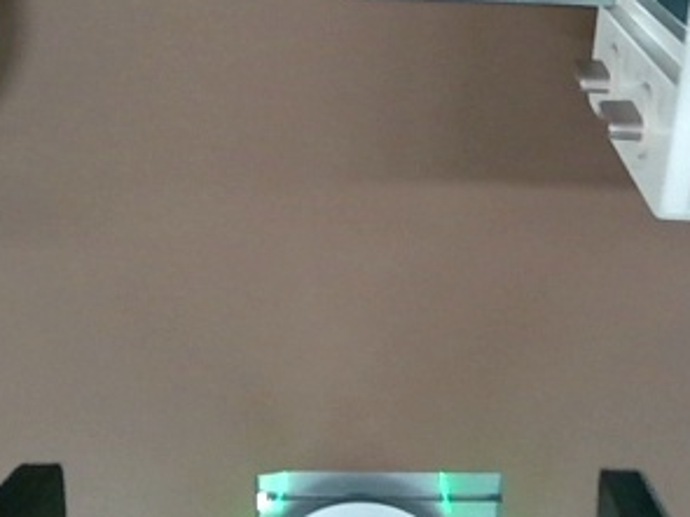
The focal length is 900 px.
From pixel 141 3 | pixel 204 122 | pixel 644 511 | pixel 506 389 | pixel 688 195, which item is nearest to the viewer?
pixel 644 511

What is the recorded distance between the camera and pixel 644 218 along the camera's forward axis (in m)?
0.625

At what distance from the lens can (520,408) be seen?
0.706 metres

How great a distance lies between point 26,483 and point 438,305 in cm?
53.9

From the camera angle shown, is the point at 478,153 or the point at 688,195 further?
the point at 478,153

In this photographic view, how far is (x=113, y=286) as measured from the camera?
0.666m

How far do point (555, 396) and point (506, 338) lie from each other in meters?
0.067

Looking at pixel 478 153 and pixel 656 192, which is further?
pixel 478 153

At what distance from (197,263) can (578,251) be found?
0.272m

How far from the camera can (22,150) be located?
2.027ft

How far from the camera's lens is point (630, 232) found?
631 mm

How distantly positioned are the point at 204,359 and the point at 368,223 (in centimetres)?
16.6

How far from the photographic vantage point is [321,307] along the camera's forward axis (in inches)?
26.33

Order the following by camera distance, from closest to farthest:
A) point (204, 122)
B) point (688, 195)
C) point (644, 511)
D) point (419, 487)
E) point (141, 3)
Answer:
point (644, 511), point (688, 195), point (141, 3), point (204, 122), point (419, 487)

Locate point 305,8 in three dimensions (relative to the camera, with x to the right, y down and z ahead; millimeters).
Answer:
(-25, -160, 565)

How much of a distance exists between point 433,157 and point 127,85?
209 mm

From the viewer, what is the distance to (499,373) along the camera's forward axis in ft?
2.267

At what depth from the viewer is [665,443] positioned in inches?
28.25

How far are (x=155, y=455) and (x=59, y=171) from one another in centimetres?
24.6

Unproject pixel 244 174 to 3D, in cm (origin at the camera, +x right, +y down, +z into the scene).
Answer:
(-6.8, -5.9, 62.1)

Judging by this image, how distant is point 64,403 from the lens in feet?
2.354

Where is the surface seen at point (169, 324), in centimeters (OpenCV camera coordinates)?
(-12.8, 4.6, 68.0)
